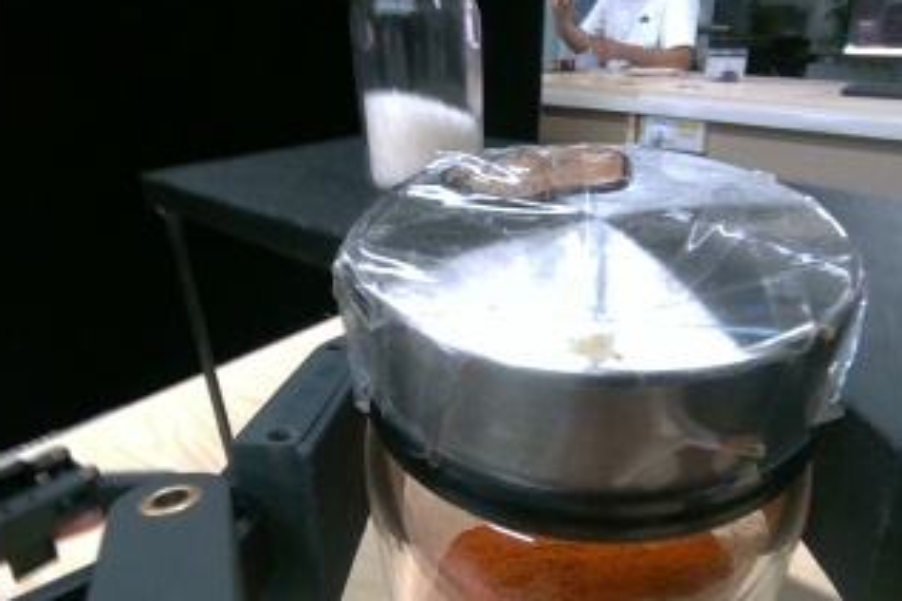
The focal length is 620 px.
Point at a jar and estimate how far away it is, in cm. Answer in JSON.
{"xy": [414, 24], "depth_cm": 25.4}
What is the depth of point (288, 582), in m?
0.077
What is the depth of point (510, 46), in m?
1.250
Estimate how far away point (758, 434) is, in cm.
6.8
